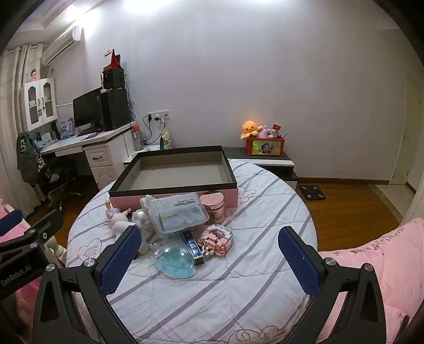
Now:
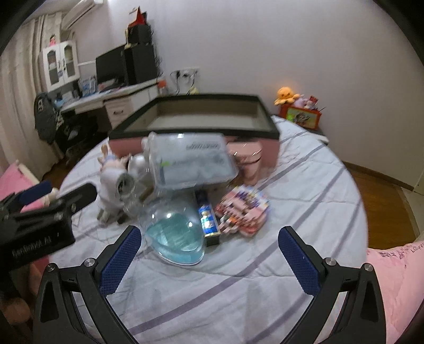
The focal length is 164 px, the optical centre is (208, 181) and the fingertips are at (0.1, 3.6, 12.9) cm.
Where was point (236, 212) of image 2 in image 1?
[211, 242]
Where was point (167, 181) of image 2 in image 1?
[165, 229]
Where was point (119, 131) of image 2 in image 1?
[116, 188]
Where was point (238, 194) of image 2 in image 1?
[211, 230]
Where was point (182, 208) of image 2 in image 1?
[175, 244]
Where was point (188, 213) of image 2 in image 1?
[180, 247]
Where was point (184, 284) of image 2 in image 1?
[187, 289]
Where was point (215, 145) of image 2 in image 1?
[192, 201]
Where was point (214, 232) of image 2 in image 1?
[199, 255]
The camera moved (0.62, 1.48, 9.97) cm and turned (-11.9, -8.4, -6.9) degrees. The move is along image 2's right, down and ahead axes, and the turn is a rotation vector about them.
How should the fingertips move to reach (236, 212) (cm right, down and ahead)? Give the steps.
Same point in image 1: (211, 242)
Lens distortion: small
Corrected for the turn = (211, 242) rotated by (11.9, 8.4, 6.9) degrees = (229, 207)
Shift in x = 229 - 236 = -7 px, too small to triangulate
Depth ≈ 15.9 cm
Right of the camera = (x - centre x) · depth / focal length = (236 - 208) · 15.9 / 164 = 2.7 cm
Down from the camera = (y - centre y) · depth / focal length = (212 - 181) · 15.9 / 164 = 3.0 cm
Offset = (right, down, depth) - fingertips = (2.7, 3.0, 15.9) - (0.1, 3.6, 12.9) = (2.6, -0.6, 3.0) cm
Would the fingertips close on that exact spot? no
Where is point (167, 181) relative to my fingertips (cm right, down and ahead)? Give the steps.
Same point in image 1: (165, 229)
Lens distortion: too large to triangulate
Depth ≈ 15.8 cm
Right of the camera = (x - centre x) · depth / focal length = (167 - 208) · 15.8 / 164 = -4.0 cm
Down from the camera = (y - centre y) · depth / focal length = (181 - 181) · 15.8 / 164 = 0.0 cm
Offset = (right, down, depth) - fingertips = (-4.0, 0.0, 15.8) - (0.1, 3.6, 12.9) = (-4.1, -3.6, 2.9) cm
Would the fingertips close on that exact spot? no
